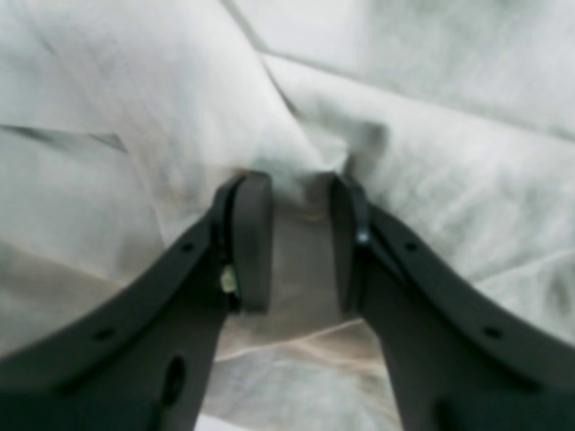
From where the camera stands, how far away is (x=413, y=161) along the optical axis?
0.106 metres

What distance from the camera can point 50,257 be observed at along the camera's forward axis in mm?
132

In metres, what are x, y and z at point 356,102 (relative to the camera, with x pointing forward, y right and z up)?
(0.111, 0.024, 0.039)

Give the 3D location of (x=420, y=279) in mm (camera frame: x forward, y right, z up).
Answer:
(69, 29, -14)

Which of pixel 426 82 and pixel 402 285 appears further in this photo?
pixel 426 82

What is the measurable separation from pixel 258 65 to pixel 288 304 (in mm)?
85

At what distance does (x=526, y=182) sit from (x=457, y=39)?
0.060 m

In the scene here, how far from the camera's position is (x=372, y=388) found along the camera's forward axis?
0.389ft

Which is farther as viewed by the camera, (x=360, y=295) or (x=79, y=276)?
(x=79, y=276)

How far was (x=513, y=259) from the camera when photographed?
0.105 metres

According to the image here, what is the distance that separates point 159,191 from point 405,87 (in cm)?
9.7

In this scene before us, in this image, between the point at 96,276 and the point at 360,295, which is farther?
the point at 96,276

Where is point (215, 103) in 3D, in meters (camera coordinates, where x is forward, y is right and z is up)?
(0.116, -0.025, 0.039)

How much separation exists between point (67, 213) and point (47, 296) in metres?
0.035

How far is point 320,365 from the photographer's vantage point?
121 mm

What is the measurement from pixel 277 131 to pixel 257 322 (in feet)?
0.224

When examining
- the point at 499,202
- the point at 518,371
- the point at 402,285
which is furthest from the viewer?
the point at 499,202

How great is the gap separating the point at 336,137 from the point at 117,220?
0.088m

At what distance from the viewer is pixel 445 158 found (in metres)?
0.105

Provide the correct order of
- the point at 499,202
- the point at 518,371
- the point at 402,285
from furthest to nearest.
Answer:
the point at 499,202 → the point at 402,285 → the point at 518,371

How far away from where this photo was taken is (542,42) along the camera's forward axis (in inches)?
4.51

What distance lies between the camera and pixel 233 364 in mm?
125

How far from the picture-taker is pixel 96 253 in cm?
12.9
